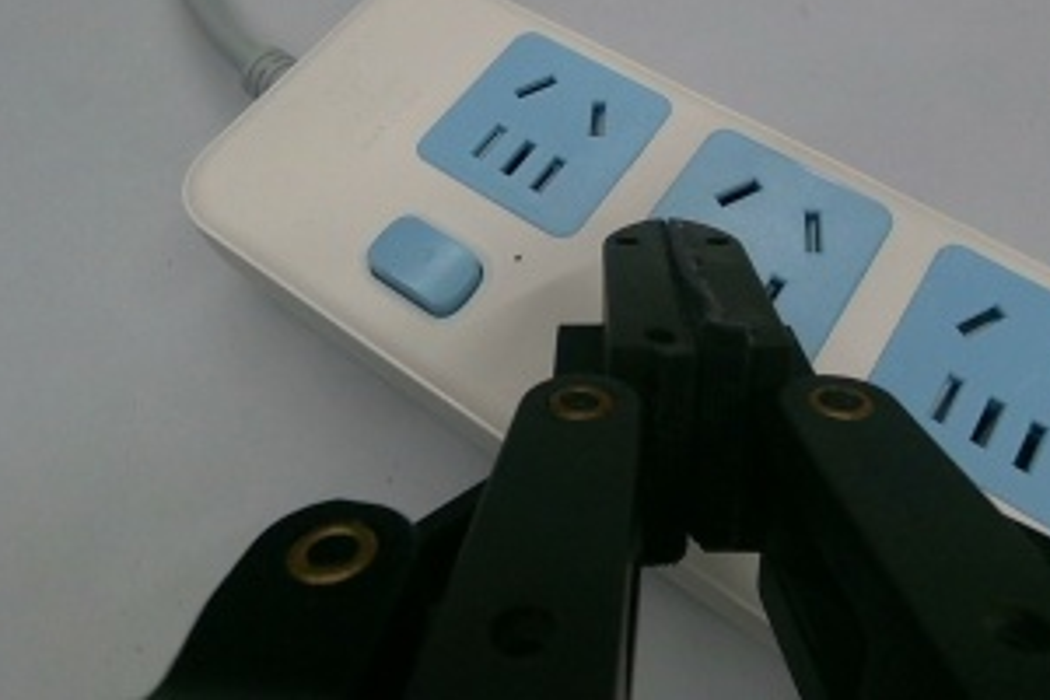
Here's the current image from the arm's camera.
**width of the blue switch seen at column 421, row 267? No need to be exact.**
about 1 centimetre

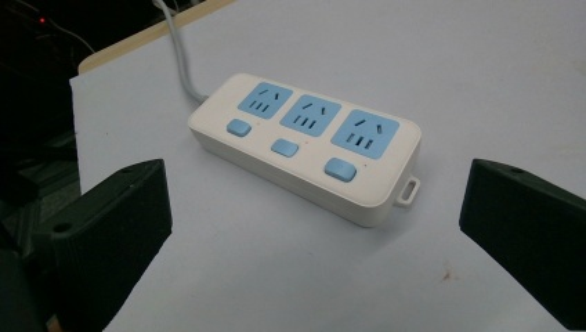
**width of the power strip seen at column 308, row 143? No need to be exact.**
about 7 centimetres

